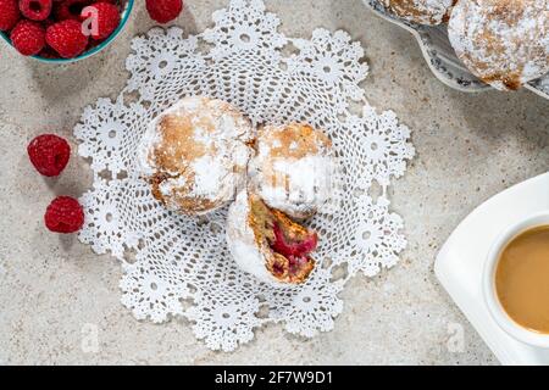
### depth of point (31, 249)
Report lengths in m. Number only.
0.749

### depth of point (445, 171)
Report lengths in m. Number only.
0.749

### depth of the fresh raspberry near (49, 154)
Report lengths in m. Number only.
0.722

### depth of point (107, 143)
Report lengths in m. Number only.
0.741

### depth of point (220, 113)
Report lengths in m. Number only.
0.708

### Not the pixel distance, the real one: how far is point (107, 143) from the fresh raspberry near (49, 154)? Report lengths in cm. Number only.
3.6

